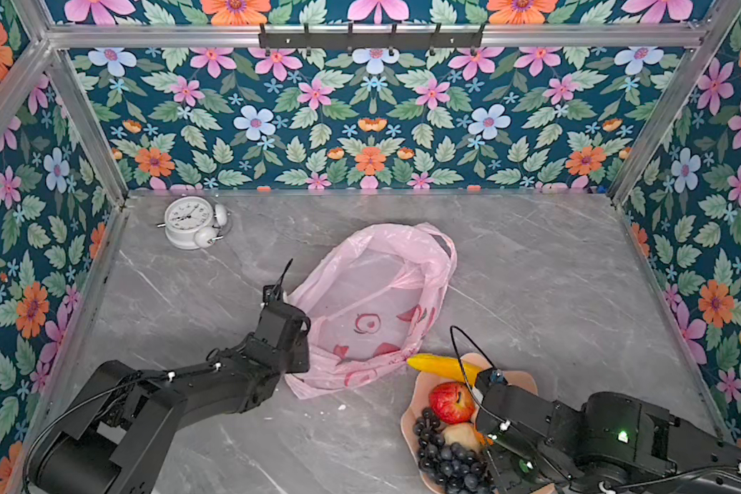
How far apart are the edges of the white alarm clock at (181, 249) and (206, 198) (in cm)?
12.4
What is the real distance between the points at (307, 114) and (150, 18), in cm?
34.3
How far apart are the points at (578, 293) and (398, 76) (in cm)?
57.1
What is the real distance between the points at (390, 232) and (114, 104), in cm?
62.7
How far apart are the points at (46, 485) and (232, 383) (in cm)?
21.5
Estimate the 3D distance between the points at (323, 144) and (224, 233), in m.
0.293
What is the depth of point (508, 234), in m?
1.160
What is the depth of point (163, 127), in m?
1.129
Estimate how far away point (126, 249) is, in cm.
113.6
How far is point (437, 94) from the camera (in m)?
1.071
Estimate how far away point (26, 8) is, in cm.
89.6
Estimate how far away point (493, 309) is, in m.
1.032
